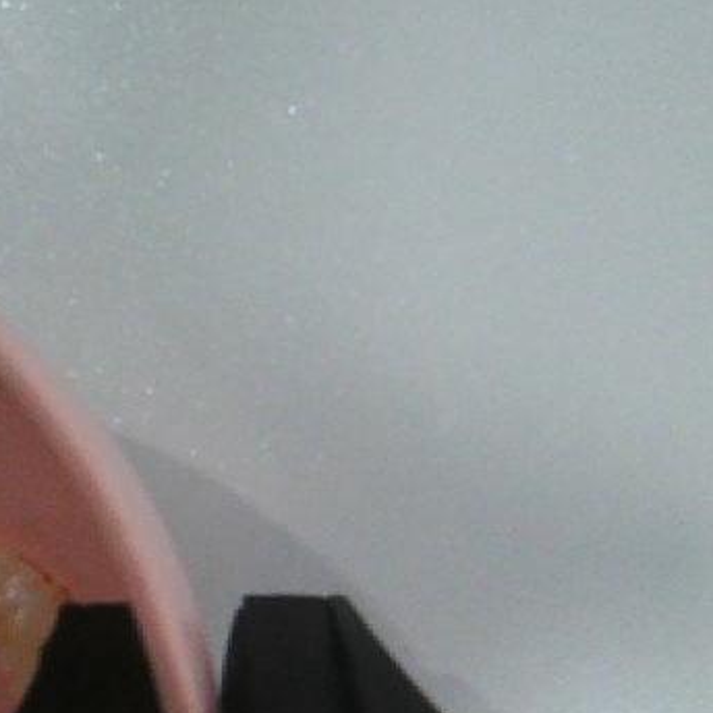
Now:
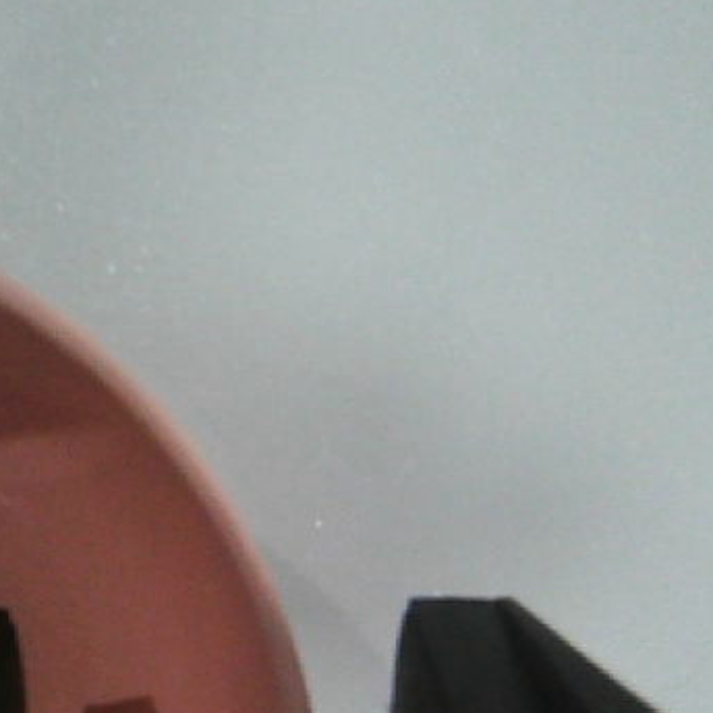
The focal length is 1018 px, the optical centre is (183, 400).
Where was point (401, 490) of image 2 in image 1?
[444, 616]
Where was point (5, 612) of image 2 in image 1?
on the gripper
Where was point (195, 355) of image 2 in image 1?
[208, 476]
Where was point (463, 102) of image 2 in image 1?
[492, 179]
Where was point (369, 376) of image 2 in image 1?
[402, 491]
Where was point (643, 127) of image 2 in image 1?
[704, 194]
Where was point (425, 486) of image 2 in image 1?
[472, 611]
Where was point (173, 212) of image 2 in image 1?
[175, 322]
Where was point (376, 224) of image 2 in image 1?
[400, 322]
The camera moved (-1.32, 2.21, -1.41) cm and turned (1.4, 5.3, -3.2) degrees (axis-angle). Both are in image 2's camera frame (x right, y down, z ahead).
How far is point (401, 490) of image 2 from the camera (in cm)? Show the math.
Match in image 1: (444, 616)
Lens distortion: small
Without the rotation = (444, 616) rotated by (-1.4, -5.3, 3.2) degrees = (334, 649)
Shift in y = 649 − 490 = 159 px
Pixels from centre = 649 − 400 = 249 px
Depth = (focal length × move down − pixels from centre × move ahead) / shift = (1018 × 2.21 − 249 × (-1.41)) / 159 = (2249.78 − (-351.09)) / 159 = 2600.87 / 159 = 16.4 cm
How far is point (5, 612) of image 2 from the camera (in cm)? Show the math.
Match in image 1: it moves with the camera, so can't triangulate
Depth by eye ≈ 10.7 cm
